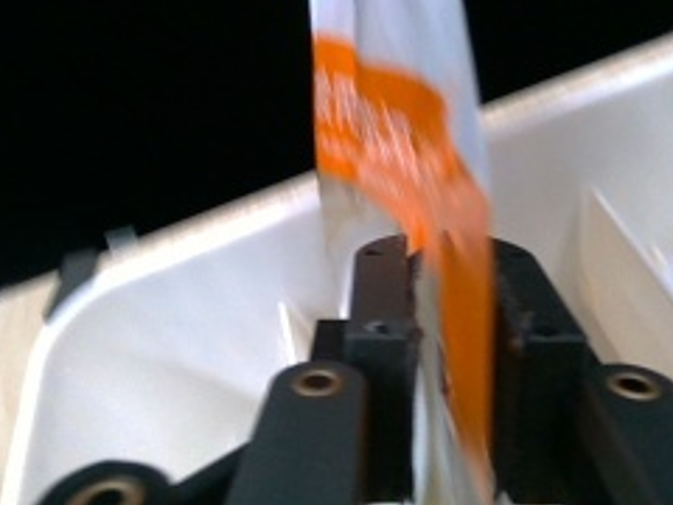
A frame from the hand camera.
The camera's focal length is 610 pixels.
Of the spot at (635, 82) and the spot at (217, 194), nearest the camera position is the spot at (635, 82).
From where the picture was taken, the spot at (43, 46) is about 843 millimetres away.
The range from the camera to the spot at (581, 54) is 1005 millimetres.
The spot at (211, 315) has a depth from the camera of 201 millimetres.
The spot at (43, 46) lies at a distance from the spot at (211, 315) of about 792 millimetres.
The spot at (332, 447) and the spot at (635, 82) are 159 millimetres apart.
The spot at (332, 447) sits 60 millimetres from the camera.
